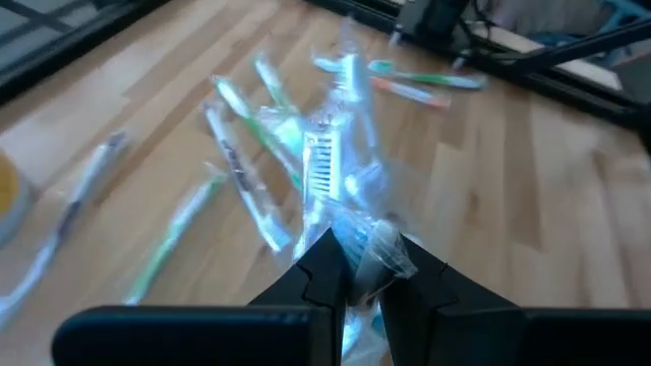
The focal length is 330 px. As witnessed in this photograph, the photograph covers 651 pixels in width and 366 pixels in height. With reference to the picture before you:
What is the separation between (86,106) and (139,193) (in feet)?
0.419

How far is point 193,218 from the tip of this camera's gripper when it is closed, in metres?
0.219

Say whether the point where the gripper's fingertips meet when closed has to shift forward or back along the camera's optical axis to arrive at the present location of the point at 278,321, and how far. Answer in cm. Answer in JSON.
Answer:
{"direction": "back", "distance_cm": 7.5}

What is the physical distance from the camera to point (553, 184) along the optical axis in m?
0.411

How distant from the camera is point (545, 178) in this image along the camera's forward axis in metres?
0.414

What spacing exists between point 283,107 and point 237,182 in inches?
4.68

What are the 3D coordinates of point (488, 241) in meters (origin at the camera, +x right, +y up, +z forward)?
(0.165, -0.057, 0.336)

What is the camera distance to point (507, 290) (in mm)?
308

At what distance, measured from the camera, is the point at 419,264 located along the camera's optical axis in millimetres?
76

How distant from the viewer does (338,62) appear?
46.3cm

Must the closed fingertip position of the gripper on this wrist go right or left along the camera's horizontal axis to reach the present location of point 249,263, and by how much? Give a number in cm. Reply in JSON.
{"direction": "left", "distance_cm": 7.5}

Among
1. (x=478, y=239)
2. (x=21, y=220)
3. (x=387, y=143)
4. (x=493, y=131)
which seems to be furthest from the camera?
(x=493, y=131)

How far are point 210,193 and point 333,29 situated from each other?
346 mm

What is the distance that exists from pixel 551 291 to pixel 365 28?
1.471 feet

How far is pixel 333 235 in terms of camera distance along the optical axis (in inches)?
3.66

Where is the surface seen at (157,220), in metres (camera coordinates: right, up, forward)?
(-0.146, -0.029, 0.280)

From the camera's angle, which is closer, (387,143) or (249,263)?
(249,263)

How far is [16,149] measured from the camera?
11.46 inches

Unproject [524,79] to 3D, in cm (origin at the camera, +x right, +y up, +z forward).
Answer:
(31.4, 17.0, 52.1)

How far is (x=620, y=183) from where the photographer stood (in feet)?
1.448

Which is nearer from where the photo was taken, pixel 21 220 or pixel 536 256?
pixel 21 220

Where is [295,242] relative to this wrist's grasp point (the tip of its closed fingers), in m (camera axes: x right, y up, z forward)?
(-0.039, -0.031, 0.184)

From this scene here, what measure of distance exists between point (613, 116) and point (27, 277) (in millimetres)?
752

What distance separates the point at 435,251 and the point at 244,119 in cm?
24.2

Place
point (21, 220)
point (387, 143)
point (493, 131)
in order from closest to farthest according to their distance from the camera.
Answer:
point (21, 220) < point (387, 143) < point (493, 131)

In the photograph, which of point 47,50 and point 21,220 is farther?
point 47,50

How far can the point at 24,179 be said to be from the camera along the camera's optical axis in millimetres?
265
